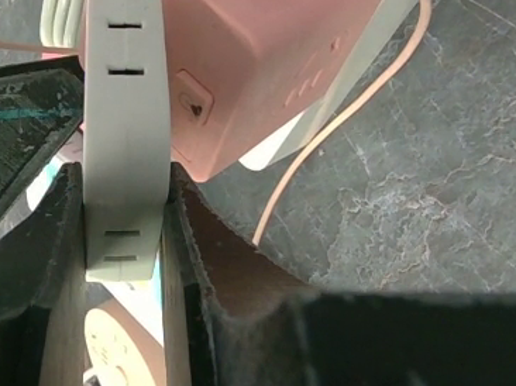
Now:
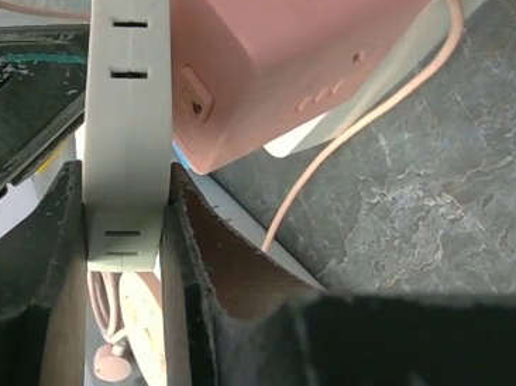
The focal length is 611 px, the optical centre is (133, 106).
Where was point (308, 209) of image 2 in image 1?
[285, 225]
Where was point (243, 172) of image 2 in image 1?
[213, 195]
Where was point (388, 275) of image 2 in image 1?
[375, 280]
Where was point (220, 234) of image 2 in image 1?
on the gripper
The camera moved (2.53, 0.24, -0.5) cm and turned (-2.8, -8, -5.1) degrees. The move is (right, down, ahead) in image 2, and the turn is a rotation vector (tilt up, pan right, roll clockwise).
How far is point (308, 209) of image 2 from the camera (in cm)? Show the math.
Match in image 1: (285, 225)
Lens distortion: small
With the camera's turn undone = (285, 225) rotated by (2.8, 8, 5.1) degrees = (367, 216)
Disparity in x = 367 - 308 = 59 px
Pixels from centre = 367 - 133 = 234 px
Depth = (focal length × move right - pixels from centre × move ahead) / disparity = (611 × 2.53 - 234 × (-0.5)) / 59 = (1545.83 - (-117)) / 59 = 1662.83 / 59 = 28.2 cm
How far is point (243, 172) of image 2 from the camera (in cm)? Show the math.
Match in image 1: (213, 195)
Lens distortion: small
With the camera's turn undone = (213, 195) rotated by (2.8, 8, 5.1) degrees = (294, 177)
Disparity in x = 294 - 243 = 51 px
Pixels from centre = 294 - 133 = 161 px
Depth = (focal length × move right - pixels from centre × move ahead) / disparity = (611 × 2.53 - 161 × (-0.5)) / 51 = (1545.83 - (-80.5)) / 51 = 1626.33 / 51 = 31.9 cm
